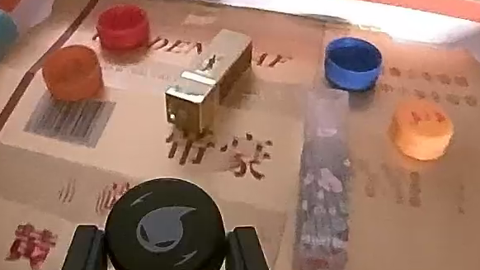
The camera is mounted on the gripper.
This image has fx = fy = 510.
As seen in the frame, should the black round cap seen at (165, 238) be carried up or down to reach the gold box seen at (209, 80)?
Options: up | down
up
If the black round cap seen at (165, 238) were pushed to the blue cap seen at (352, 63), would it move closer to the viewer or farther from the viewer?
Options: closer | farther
farther
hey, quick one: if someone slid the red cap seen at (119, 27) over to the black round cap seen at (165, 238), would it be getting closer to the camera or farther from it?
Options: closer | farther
closer
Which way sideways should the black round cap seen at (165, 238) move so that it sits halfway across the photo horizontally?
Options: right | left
right
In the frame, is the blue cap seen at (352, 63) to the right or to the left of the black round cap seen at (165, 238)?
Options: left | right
right
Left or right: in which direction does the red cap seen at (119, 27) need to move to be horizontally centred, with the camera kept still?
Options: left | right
right
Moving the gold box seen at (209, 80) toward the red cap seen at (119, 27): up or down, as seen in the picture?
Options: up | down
up
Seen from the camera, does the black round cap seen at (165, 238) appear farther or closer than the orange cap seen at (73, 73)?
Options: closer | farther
closer
